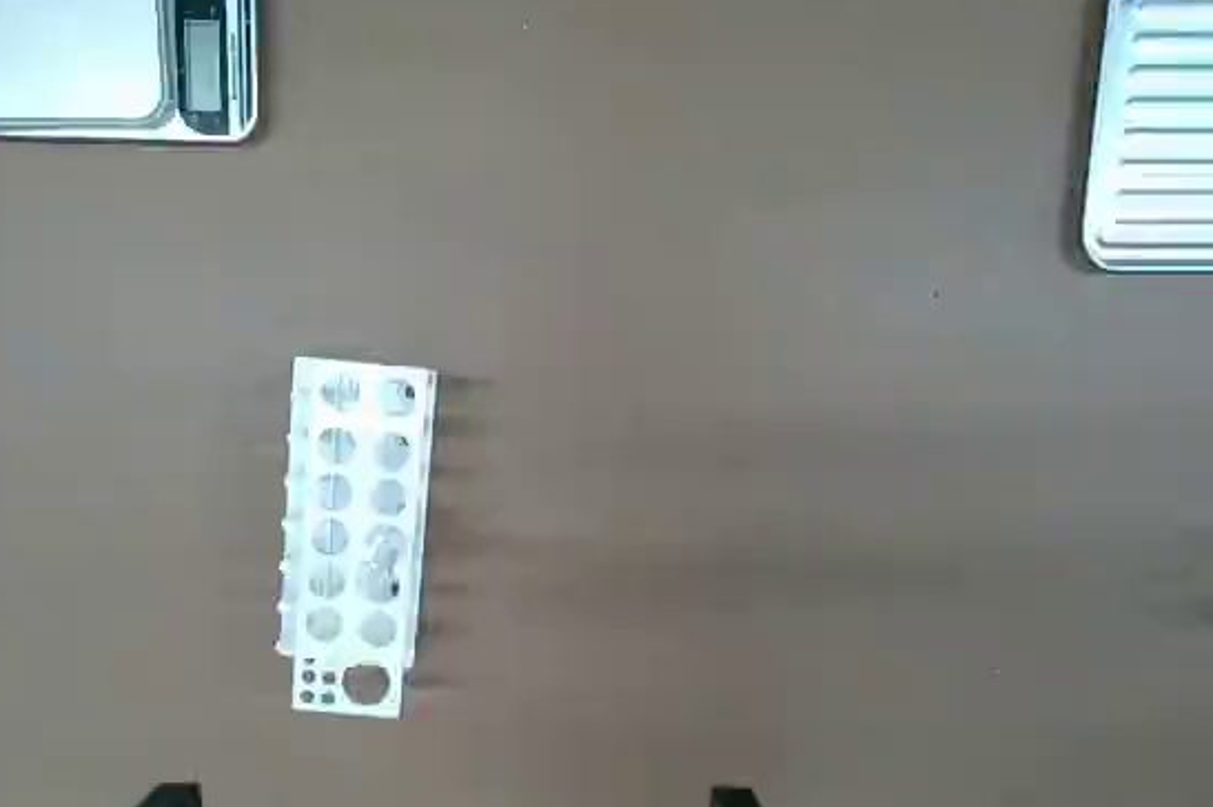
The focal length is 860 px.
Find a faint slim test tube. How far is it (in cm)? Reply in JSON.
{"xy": [378, 562], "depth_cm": 53.4}
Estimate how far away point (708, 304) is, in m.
0.604
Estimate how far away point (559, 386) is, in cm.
61.2
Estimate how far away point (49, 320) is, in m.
0.598
